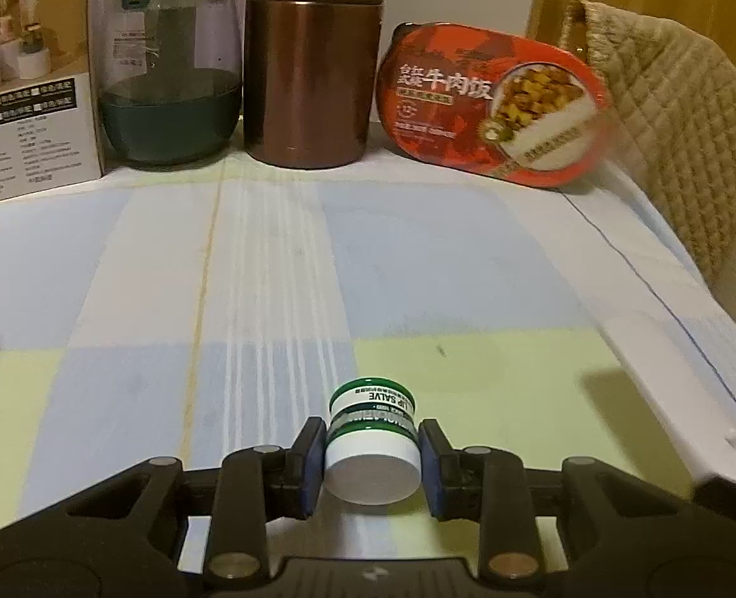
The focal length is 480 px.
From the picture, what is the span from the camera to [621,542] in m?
0.058

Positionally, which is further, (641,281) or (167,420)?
(641,281)

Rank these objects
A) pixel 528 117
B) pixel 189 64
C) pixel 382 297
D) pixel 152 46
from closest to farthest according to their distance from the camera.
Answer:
1. pixel 382 297
2. pixel 152 46
3. pixel 189 64
4. pixel 528 117

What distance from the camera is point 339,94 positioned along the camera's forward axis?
35.9 cm

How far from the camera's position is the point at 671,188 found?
543 millimetres

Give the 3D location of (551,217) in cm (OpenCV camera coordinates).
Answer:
(14.9, -6.7, 36.6)

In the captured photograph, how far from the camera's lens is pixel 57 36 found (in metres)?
0.254

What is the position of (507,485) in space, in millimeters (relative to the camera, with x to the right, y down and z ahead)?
(27, 37, 86)

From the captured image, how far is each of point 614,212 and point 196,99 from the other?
36.7 cm

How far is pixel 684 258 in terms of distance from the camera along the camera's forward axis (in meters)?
0.361

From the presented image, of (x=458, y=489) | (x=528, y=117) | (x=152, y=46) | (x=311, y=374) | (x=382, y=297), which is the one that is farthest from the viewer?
(x=528, y=117)

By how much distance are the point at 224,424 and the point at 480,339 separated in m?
0.135

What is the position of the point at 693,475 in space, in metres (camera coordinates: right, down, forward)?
(0.118, 0.063, 0.134)

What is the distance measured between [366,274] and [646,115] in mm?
438

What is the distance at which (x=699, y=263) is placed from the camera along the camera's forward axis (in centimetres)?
63.2

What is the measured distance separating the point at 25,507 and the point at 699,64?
754 millimetres

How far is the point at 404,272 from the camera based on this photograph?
0.284m

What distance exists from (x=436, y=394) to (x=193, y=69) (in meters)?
0.300

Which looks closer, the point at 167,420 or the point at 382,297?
the point at 167,420

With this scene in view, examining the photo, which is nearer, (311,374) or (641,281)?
(311,374)

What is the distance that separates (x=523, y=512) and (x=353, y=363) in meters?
0.152

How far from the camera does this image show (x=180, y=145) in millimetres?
350

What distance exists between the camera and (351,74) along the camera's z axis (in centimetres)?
35.5
